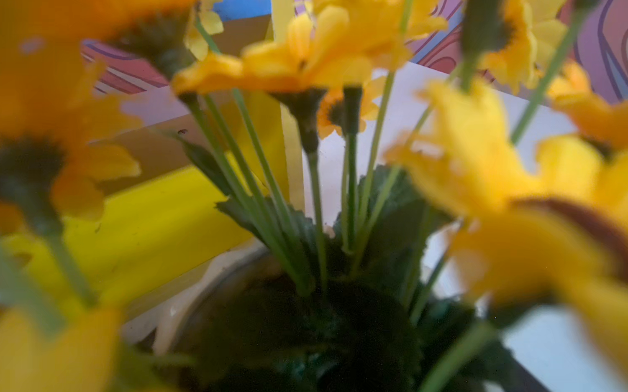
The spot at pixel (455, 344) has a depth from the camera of 81 mm.
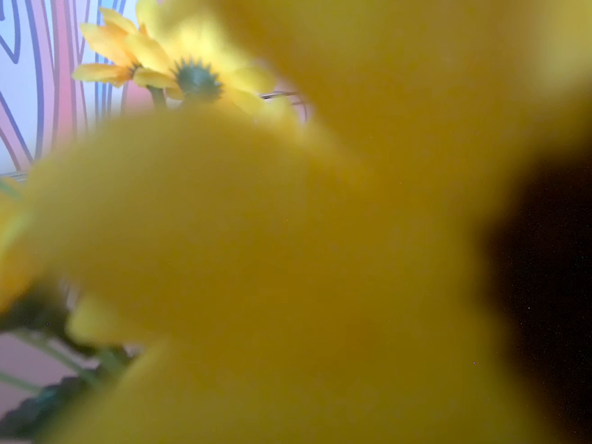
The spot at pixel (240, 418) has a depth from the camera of 34 mm.
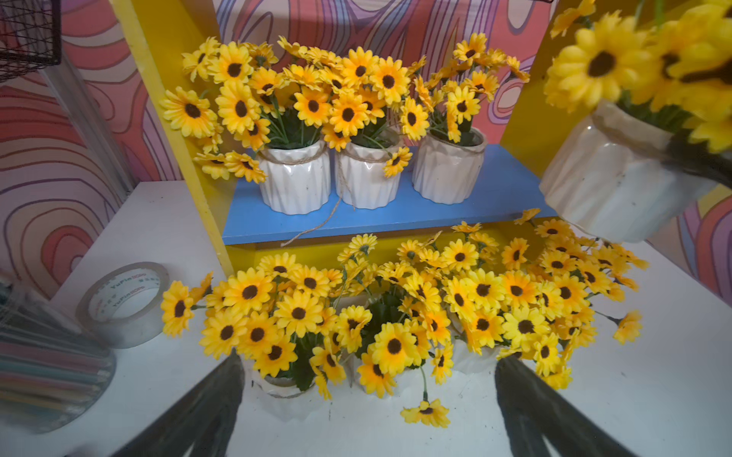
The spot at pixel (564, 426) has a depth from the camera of 63 mm.
